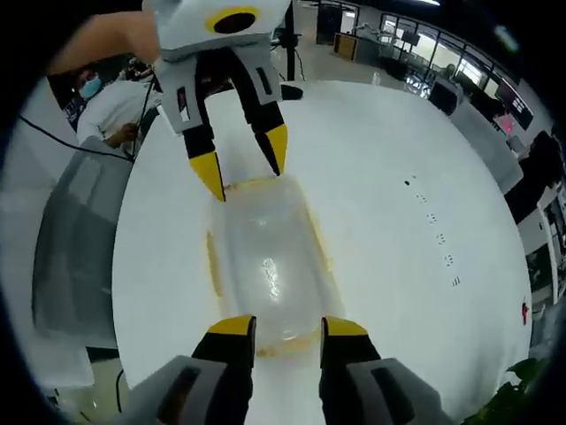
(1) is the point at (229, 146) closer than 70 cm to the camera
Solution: yep
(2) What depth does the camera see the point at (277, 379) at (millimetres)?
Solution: I'd estimate 175 mm.
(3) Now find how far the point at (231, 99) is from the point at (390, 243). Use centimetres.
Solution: ~54.6 cm
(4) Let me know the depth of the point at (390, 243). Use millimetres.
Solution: Close to 250 mm.
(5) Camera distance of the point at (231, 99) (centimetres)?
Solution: Its depth is about 44.3 cm.
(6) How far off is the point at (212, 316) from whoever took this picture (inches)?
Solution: The depth is 8.3 in.
